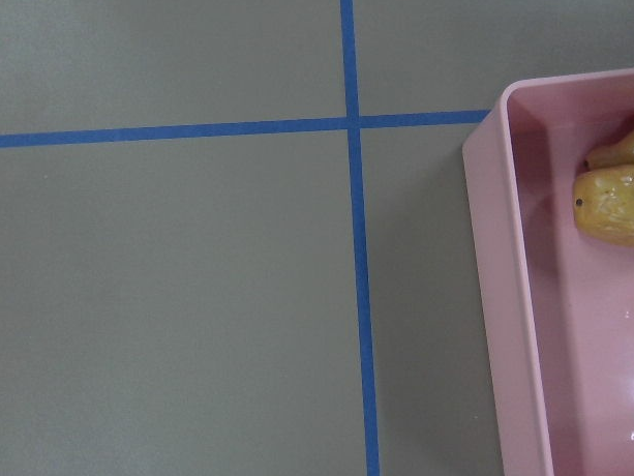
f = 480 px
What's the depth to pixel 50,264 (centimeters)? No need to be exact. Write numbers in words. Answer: Thirty-eight centimetres.
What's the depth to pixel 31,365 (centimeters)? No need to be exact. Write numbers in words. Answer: Thirty-eight centimetres.
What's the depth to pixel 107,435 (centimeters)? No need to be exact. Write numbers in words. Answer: Thirty-eight centimetres.
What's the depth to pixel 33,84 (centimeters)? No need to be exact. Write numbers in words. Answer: Thirty-eight centimetres.
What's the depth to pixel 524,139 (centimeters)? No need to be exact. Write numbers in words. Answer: Thirty-eight centimetres.
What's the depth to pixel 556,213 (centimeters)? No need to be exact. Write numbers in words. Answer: Thirty-eight centimetres.
